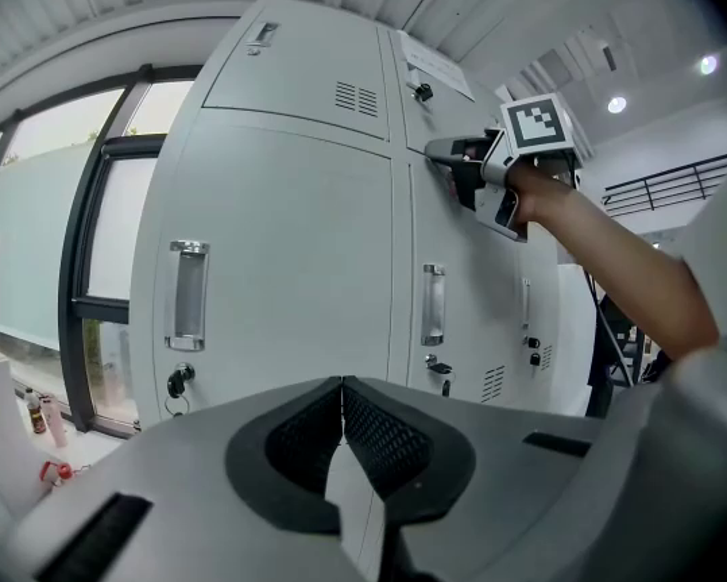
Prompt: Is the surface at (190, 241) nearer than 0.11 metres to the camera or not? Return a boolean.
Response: False

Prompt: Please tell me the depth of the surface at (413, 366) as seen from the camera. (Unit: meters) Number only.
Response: 0.262

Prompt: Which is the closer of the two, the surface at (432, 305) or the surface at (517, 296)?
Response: surface at (432, 305)

